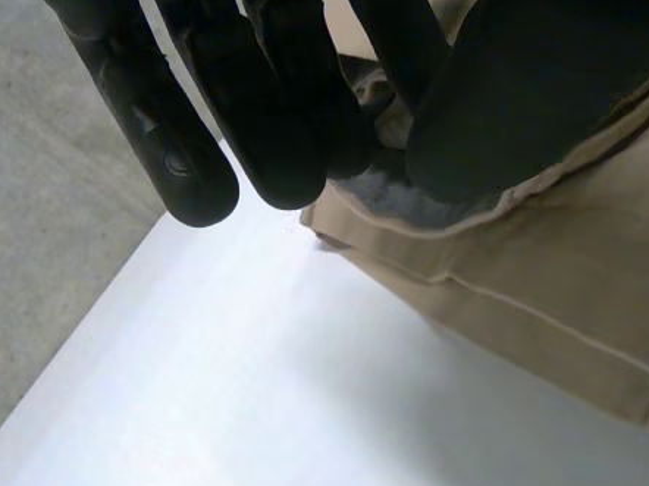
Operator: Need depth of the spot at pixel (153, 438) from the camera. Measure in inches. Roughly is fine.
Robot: 13
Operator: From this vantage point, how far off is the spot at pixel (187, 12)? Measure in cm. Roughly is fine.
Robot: 13
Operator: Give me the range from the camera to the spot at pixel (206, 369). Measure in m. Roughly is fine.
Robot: 0.34
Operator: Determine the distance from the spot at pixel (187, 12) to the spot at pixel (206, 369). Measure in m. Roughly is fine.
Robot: 0.25
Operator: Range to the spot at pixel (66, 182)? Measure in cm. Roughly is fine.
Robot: 62
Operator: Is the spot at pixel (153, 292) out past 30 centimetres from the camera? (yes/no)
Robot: Yes.
